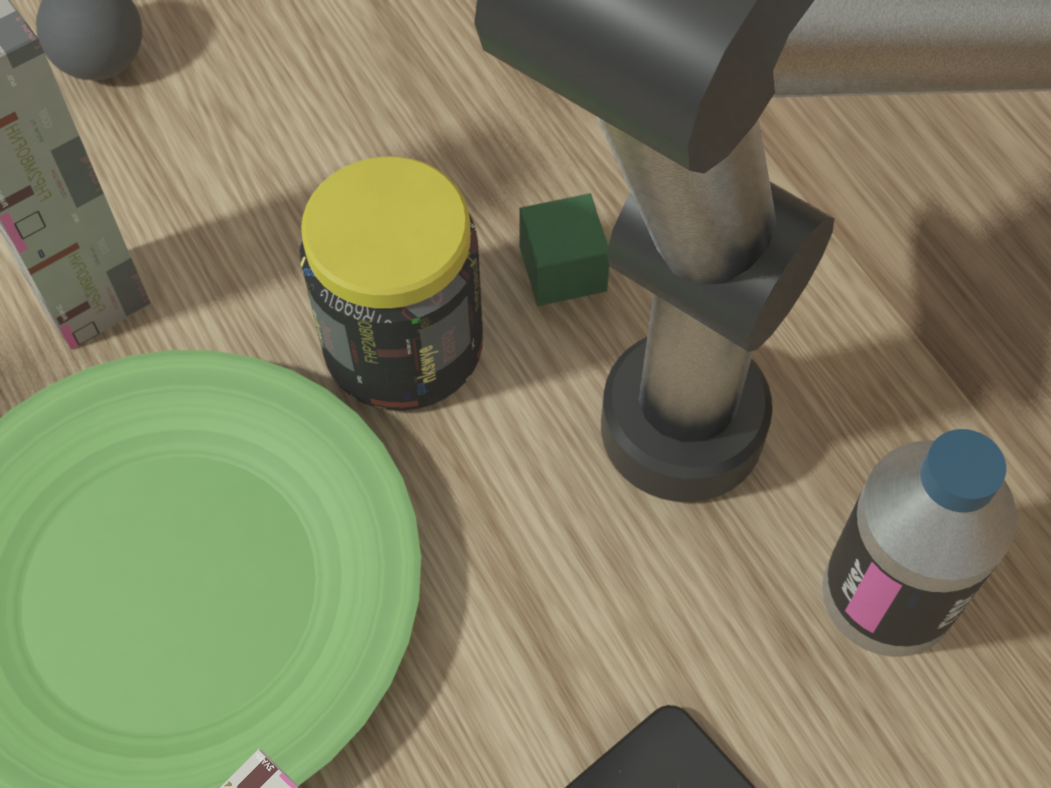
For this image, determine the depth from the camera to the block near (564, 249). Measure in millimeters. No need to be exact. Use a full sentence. From where the picture was taken, the block near (564, 249) is about 744 millimetres away.
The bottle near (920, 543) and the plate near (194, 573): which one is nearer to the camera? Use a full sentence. Between the bottle near (920, 543) and the plate near (194, 573), the one that comes first in depth is the bottle.
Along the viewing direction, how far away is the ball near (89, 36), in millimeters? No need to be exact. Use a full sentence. The range from the camera to the ball near (89, 36) is 800 millimetres.
